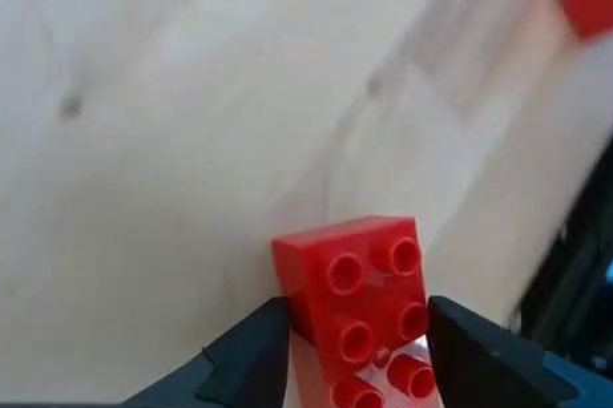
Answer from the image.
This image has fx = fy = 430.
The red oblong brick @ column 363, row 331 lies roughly 1.2 centimeters from the fingertips.
